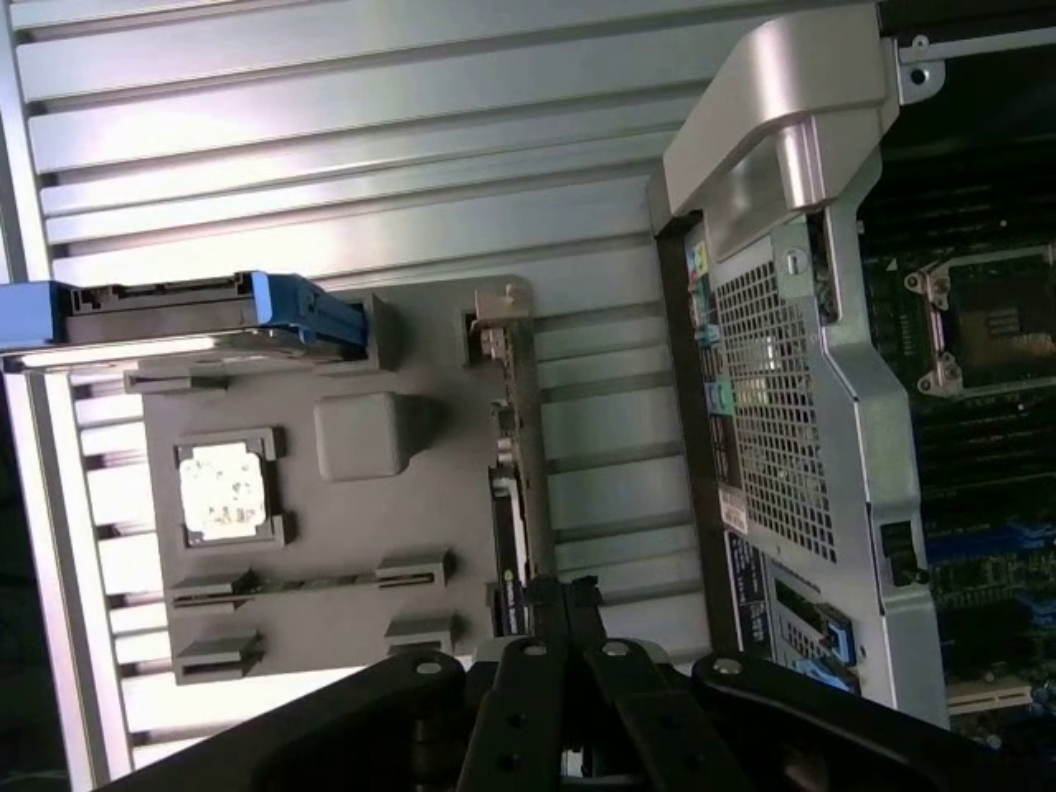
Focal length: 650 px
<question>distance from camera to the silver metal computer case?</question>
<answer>24.0 centimeters.</answer>
